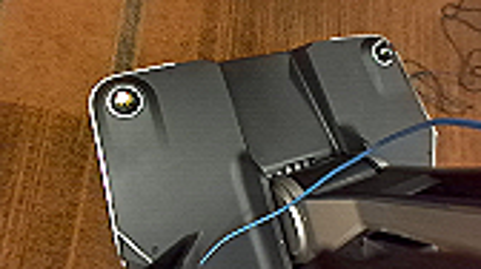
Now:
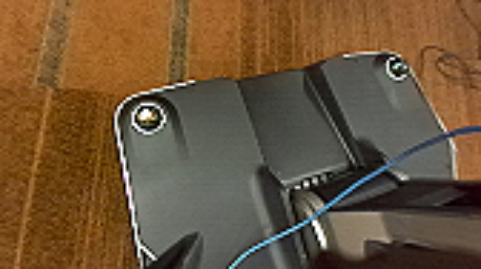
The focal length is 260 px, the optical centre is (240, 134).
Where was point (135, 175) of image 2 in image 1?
[112, 160]
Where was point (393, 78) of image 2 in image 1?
[379, 63]
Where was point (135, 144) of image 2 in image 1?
[111, 127]
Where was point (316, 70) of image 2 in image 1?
[302, 53]
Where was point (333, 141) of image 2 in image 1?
[316, 126]
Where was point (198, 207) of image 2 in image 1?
[178, 193]
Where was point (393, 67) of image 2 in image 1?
[379, 52]
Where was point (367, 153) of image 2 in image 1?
[350, 138]
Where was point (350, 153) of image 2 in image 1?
[333, 138]
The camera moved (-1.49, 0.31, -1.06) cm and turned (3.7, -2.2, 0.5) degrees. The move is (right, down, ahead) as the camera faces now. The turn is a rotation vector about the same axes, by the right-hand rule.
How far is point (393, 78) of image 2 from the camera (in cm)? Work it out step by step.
Same point in image 1: (379, 63)
Lens distortion: small
With the camera's turn undone = (379, 63) rotated by (-3.7, 2.2, -0.5) degrees = (389, 78)
Shift in x = 389 - 393 = -4 px, too small to triangulate
Estimated depth: about 57.5 cm
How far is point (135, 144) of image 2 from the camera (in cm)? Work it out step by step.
Same point in image 1: (111, 127)
Lens distortion: small
With the camera's turn undone = (111, 127) rotated by (-3.7, 2.2, -0.5) degrees = (123, 145)
Shift in x = 123 - 135 = -12 px
Pixels from centre = 123 - 240 = -117 px
Depth = (focal length * move right - pixels from centre * move ahead) / shift = (260 * (-1.49) - (-117) * (-1.06)) / (-12) = (-387.4 - 124.02) / (-12) = -511.42 / (-12) = 42.6 cm
